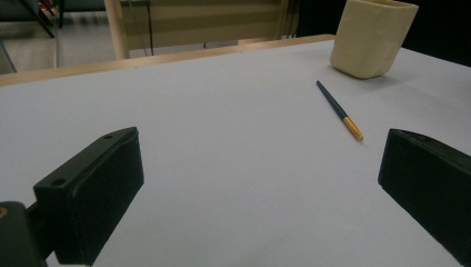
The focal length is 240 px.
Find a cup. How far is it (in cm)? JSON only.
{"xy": [377, 20], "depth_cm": 34.2}
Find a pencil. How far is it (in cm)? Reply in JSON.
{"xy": [343, 117], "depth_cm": 28.7}
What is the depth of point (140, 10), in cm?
134.6
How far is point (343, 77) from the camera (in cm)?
39.9
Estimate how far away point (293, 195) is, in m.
0.194
